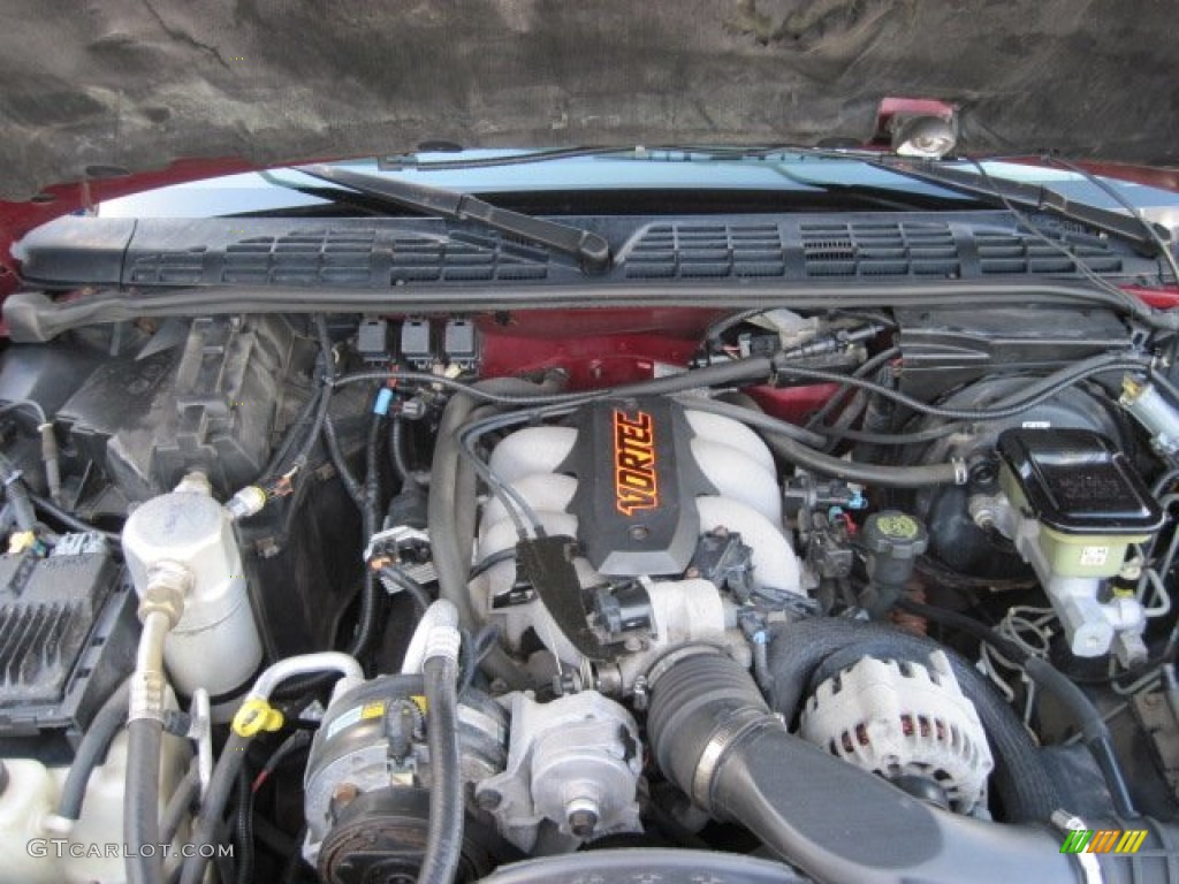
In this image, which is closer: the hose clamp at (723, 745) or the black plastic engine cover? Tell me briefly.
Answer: It's the hose clamp.
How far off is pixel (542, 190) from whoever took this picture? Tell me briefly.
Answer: 5.7 ft from the camera.
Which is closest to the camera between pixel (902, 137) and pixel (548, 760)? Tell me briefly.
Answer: That would be pixel (548, 760).
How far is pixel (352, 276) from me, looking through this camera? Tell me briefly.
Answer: The camera is 5.1 ft from pixel (352, 276).
